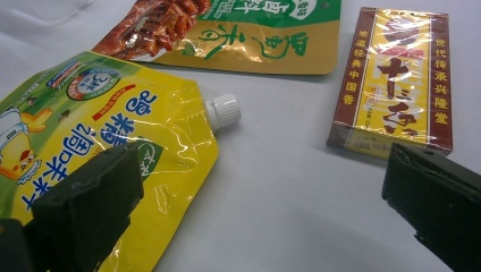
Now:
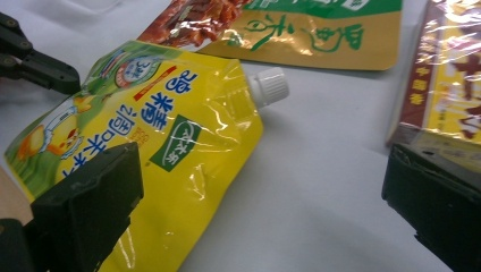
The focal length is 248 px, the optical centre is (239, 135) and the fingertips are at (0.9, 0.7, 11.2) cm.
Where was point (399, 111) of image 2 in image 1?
[334, 111]
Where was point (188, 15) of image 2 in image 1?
[144, 26]
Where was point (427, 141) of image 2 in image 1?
[358, 137]
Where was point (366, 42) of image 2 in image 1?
[310, 49]
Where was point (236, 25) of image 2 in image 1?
[190, 35]
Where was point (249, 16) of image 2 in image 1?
[202, 26]
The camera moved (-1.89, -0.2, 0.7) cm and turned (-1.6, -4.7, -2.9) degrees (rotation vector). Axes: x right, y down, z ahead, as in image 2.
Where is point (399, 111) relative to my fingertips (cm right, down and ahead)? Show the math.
Match in image 1: (334, 111)
Lens distortion: small
Without the rotation = (334, 111) rotated by (1.6, 4.7, 2.9) degrees = (360, 109)
Shift in x = 360 - 399 = -39 px
Pixels from centre = 360 - 239 = 121 px
Depth = (focal length * move right - pixels from centre * move ahead) / shift = (248 * (-1.89) - 121 * 0.7) / (-39) = (-468.72 - 84.7) / (-39) = -553.42 / (-39) = 14.2 cm
Right of the camera = (x - centre x) * depth / focal length = (399 - 239) * 14.2 / 248 = 9.2 cm
Down from the camera = (y - centre y) * depth / focal length = (111 - 135) * 14.2 / 248 = -1.4 cm
Offset = (right, down, depth) - fingertips = (9.2, -1.4, 14.2) - (0.9, 0.7, 11.2) = (8.3, -2.1, 3.0) cm
Would the fingertips close on that exact spot? no
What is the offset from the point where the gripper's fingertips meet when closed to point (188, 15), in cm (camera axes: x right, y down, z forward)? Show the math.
Match in image 1: (144, 26)
Lens distortion: small
Without the rotation = (144, 26) rotated by (1.6, 4.7, 2.9) degrees = (171, 17)
Shift in x = 171 - 188 = -17 px
Pixels from centre = 171 - 239 = -68 px
Depth = (focal length * move right - pixels from centre * move ahead) / shift = (248 * (-1.89) - (-68) * 0.7) / (-17) = (-468.72 - (-47.6)) / (-17) = -421.12 / (-17) = 24.8 cm
Right of the camera: about -5.2 cm
Down from the camera: about -12.2 cm
Offset = (right, down, depth) - fingertips = (-5.2, -12.2, 24.8) - (0.9, 0.7, 11.2) = (-6.1, -12.9, 13.6) cm
Would the fingertips close on that exact spot? no
